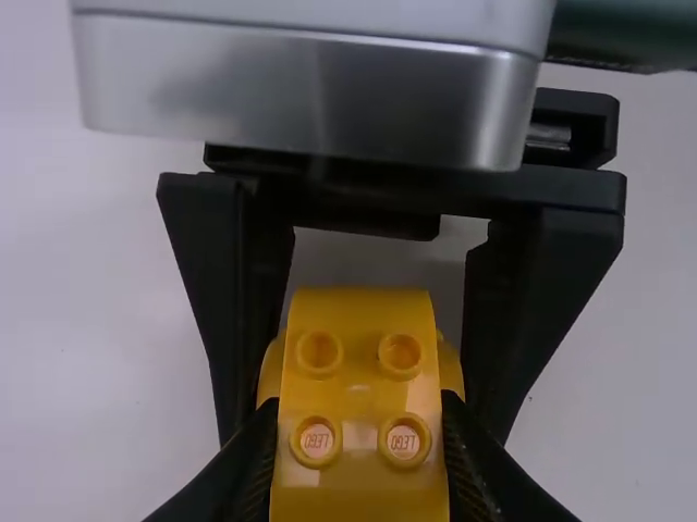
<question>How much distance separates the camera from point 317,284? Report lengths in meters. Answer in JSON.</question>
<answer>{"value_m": 0.161}</answer>
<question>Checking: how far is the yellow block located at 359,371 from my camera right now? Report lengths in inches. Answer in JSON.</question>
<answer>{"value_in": 3.4}</answer>
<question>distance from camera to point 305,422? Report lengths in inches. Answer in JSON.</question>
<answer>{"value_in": 3.2}</answer>
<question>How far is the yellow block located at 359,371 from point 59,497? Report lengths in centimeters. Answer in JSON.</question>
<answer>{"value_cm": 10.7}</answer>
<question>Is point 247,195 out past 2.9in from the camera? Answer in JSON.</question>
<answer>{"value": true}</answer>
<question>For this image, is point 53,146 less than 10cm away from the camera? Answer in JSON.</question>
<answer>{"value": false}</answer>
